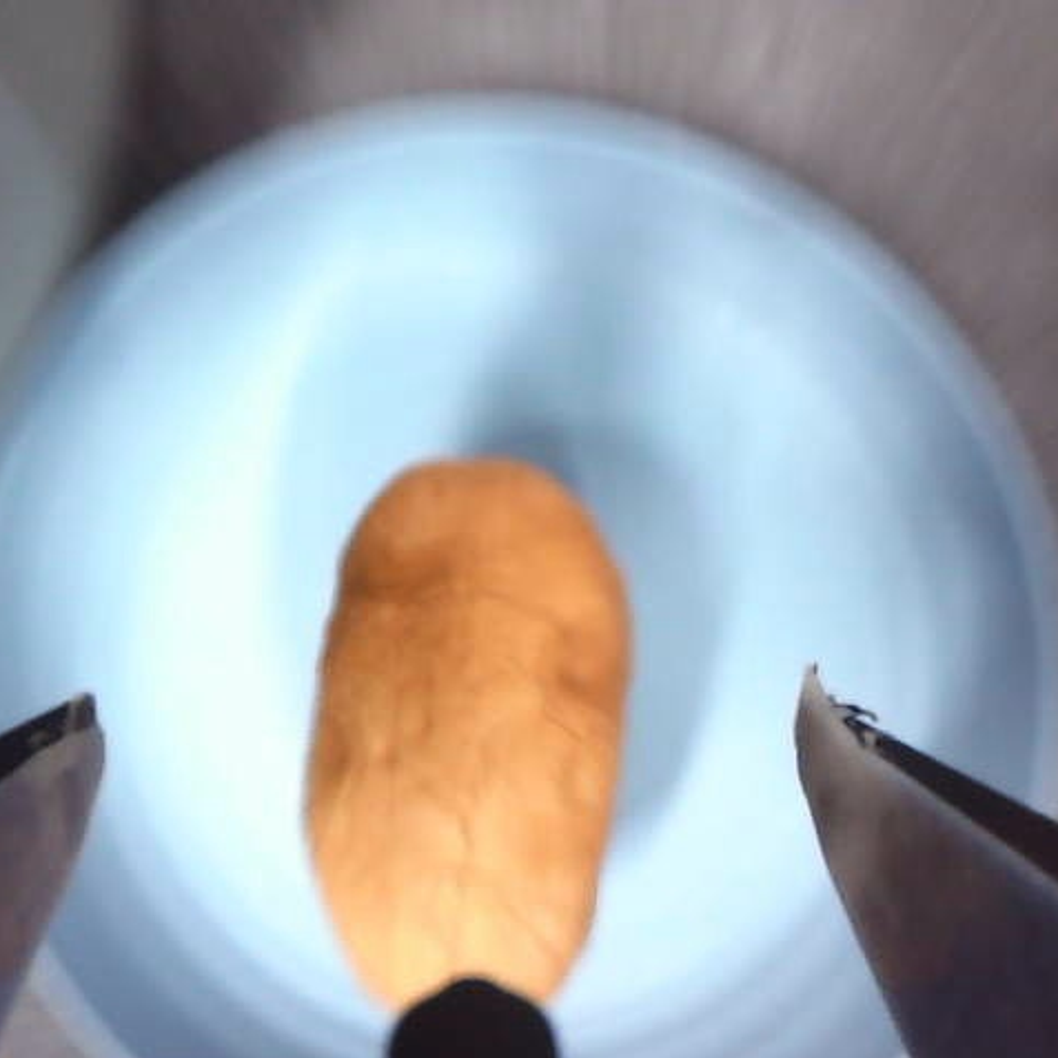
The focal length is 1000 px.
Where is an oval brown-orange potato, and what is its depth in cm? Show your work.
Position in the image: (475, 664)
Endpoints: (317, 716), (617, 753)
Apparent size = √((617 − 317)² + (753 − 716)²) = 302 px
Actual size ≈ 4.9 cm
Depth = focal length × actual size / apparent size = 1000 × 4.9 / 302 = 16.2 cm
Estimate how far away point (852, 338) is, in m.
0.18
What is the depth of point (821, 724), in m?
0.13
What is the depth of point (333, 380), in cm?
20.5
